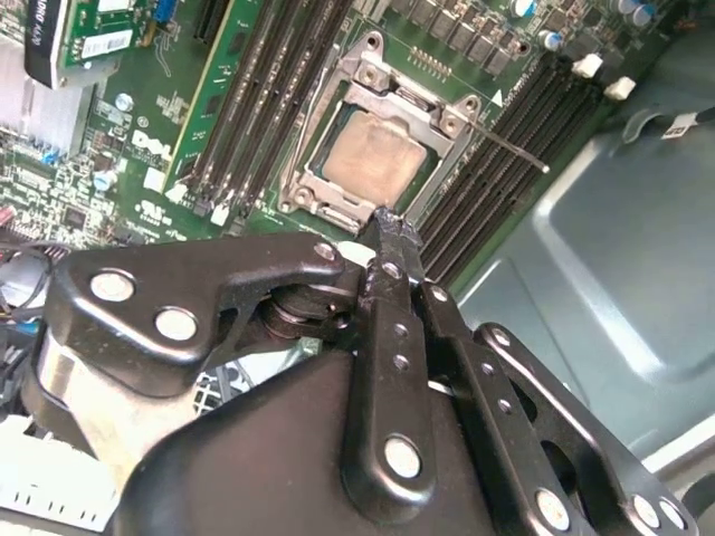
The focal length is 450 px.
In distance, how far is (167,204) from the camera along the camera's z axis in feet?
0.807

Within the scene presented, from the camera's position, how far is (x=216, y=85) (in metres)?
0.193

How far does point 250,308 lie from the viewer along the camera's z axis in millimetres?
96

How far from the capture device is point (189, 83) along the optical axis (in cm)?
21.1

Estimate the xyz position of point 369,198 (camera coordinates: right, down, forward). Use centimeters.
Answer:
(0.7, -3.6, 23.4)

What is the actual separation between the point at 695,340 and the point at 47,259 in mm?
315

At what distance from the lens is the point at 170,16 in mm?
194

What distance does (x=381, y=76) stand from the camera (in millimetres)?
203

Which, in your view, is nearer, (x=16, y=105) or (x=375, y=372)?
(x=375, y=372)

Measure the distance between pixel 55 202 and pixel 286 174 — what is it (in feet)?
0.435

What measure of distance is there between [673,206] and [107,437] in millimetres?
197

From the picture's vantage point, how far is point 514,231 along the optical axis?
9.93 inches

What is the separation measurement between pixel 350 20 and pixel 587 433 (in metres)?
0.185

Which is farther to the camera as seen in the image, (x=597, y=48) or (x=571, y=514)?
(x=597, y=48)

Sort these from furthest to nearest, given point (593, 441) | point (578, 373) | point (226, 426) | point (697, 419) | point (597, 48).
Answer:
point (597, 48) > point (578, 373) > point (697, 419) > point (593, 441) > point (226, 426)

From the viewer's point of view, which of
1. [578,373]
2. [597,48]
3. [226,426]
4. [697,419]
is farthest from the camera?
[597,48]

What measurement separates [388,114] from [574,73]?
0.085 meters

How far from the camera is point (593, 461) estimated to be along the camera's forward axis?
89 mm

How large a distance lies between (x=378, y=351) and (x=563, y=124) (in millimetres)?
191

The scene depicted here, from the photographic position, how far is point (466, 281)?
27.1 cm

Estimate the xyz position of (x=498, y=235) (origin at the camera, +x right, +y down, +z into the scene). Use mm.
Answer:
(82, -18, 254)

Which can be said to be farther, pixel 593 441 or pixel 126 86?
pixel 126 86

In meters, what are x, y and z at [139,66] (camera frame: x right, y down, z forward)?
(-0.102, -0.094, 0.207)
